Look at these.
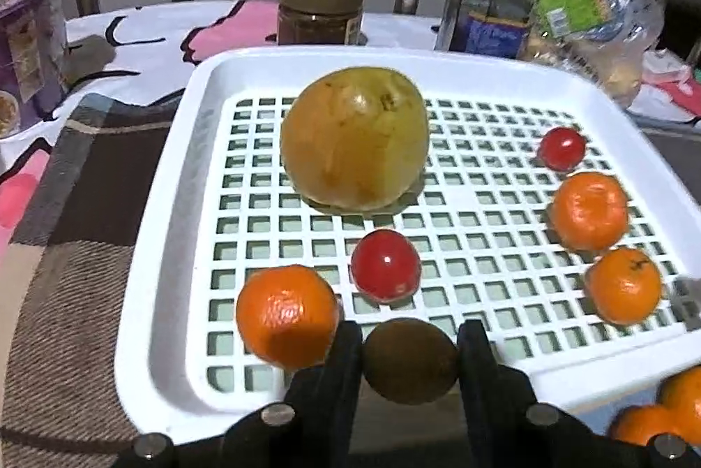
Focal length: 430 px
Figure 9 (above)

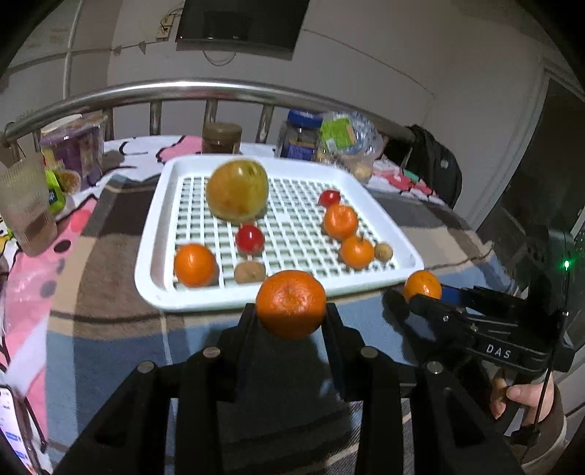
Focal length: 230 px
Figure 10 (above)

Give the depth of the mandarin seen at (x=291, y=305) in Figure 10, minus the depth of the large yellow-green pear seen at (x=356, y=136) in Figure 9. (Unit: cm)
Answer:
-6.5
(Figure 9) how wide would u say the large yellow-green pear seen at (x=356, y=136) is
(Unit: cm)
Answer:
6.6
